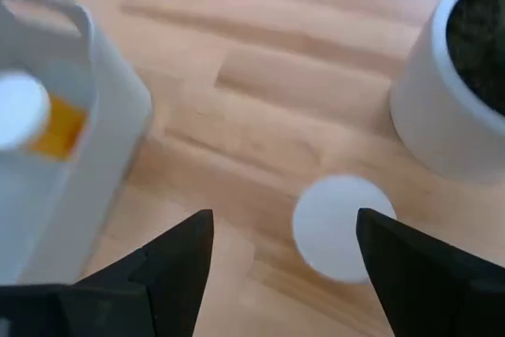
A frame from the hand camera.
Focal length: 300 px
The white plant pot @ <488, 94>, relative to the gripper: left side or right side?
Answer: The answer is right.
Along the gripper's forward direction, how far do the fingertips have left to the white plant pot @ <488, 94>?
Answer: About 0.044 metres.
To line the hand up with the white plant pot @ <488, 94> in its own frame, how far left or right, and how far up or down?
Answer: Shift 0.093 metres to the right and 0.040 metres up.
